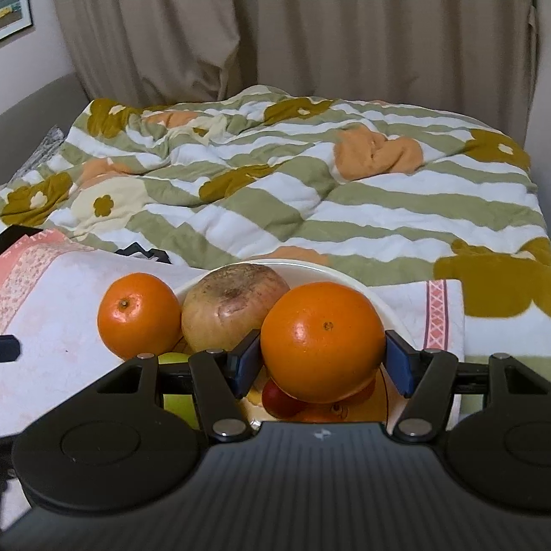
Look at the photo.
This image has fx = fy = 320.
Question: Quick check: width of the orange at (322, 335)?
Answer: 5.0 cm.

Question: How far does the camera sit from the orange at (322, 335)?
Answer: 11.5 cm.

